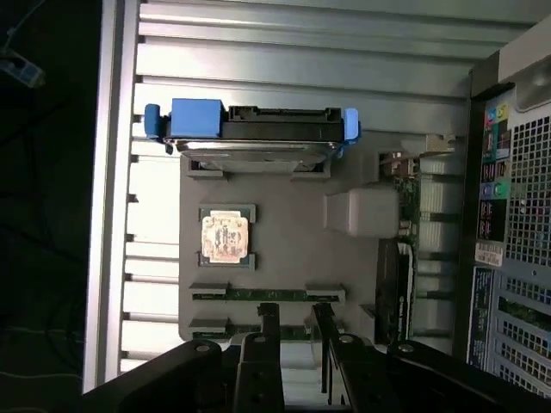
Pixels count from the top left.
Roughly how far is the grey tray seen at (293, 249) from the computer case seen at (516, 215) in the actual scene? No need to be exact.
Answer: approx. 19 cm
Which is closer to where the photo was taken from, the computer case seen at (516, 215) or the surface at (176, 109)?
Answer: the surface at (176, 109)
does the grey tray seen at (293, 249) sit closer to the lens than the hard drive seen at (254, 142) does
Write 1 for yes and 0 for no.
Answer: 0
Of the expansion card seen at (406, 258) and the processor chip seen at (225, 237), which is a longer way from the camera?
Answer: the processor chip
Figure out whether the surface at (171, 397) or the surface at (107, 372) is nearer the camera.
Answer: the surface at (171, 397)
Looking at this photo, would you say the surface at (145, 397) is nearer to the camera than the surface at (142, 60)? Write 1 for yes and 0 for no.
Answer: 1
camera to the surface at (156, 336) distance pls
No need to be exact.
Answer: approx. 34 cm
